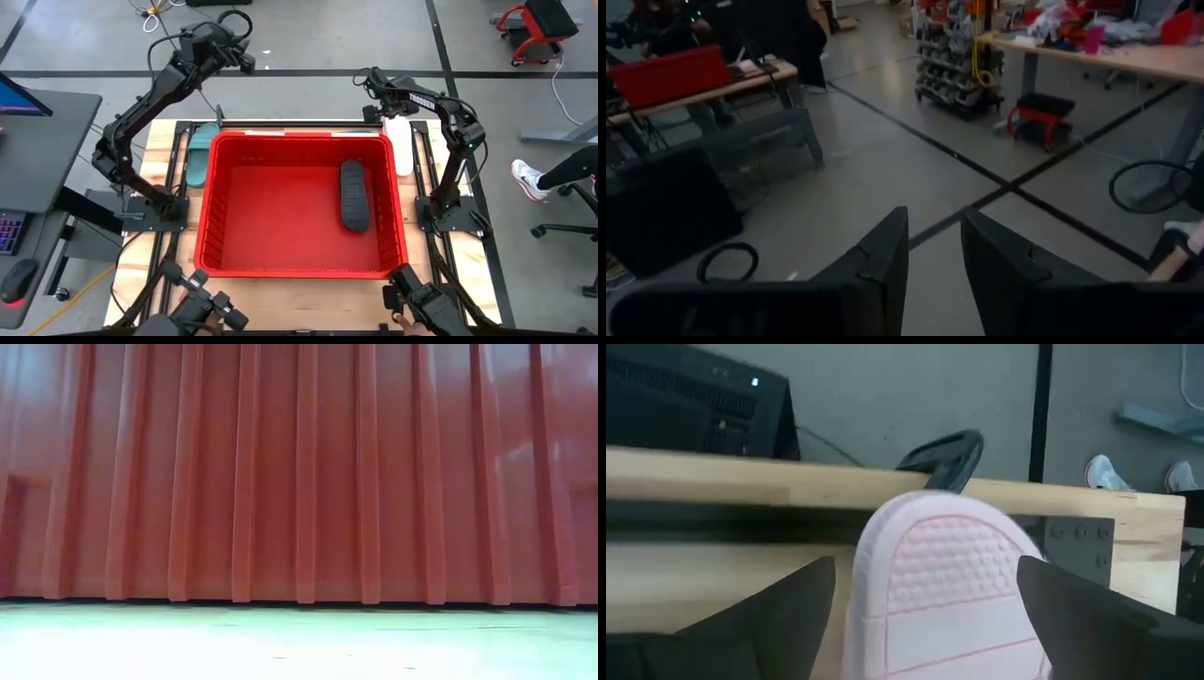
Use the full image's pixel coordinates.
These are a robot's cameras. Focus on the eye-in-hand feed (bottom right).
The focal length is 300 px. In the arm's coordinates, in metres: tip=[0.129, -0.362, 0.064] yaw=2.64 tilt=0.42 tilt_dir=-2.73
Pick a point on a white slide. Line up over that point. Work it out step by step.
White slide: at (947, 568)
Spot straight below the gripper: (929, 562)
Gap right in the picture: about 0.007 m
Gap up in the picture: about -0.003 m
Picture right, in the arm's axes = (cos(yaw), sin(yaw)) = (cos(2.64), sin(2.64)) = (-0.877, 0.481)
Picture up, in the arm's axes = (-sin(yaw), cos(yaw)) = (-0.481, -0.877)
Move = gap right * picture right + gap up * picture up = 0.007 * (-0.877, 0.481) + (-0.003) * (-0.481, -0.877) = (-0.005, 0.006) m
Goal = tip + move = (0.129, -0.362) + (-0.005, 0.006) = (0.124, -0.356) m
Length of the move = sqrt((-0.005)^2 + 0.006^2) = 0.008 m
Lined up before moving (within 0.02 m)? 0.008 < 0.02, so yes
